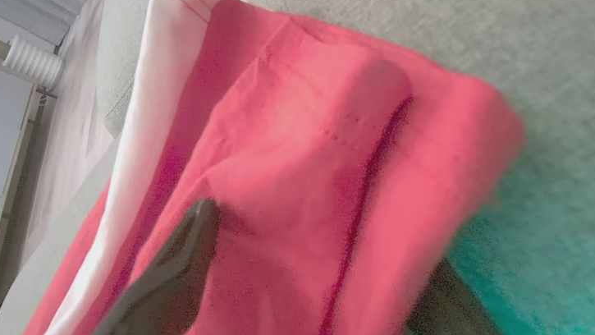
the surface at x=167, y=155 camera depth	152 mm
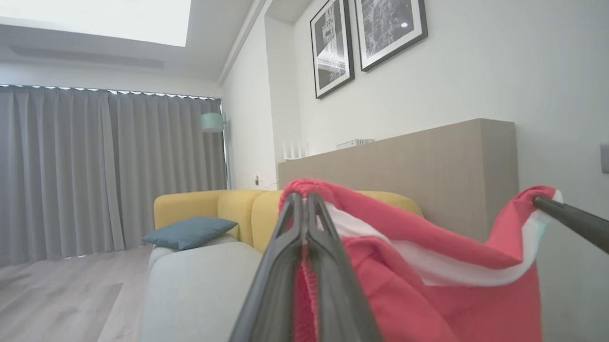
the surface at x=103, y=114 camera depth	3047 mm
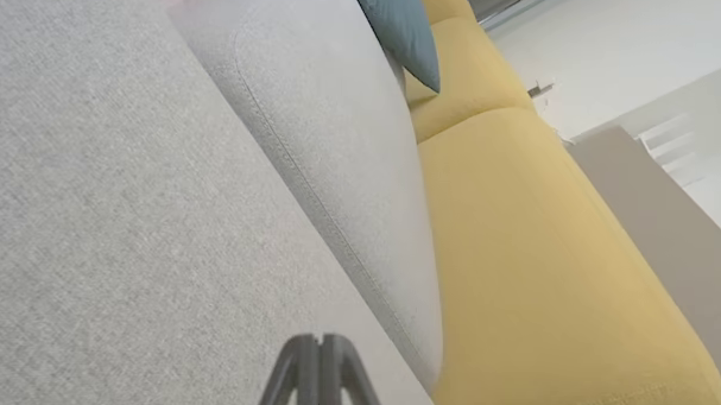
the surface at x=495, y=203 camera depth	1267 mm
